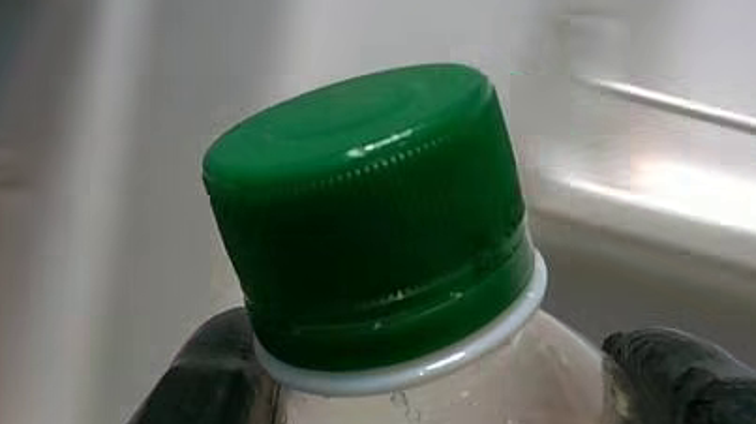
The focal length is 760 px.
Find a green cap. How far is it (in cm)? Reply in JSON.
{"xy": [366, 199], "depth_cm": 6.4}
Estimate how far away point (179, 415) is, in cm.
6.8
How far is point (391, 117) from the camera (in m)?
0.068
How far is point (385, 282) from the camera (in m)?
0.068
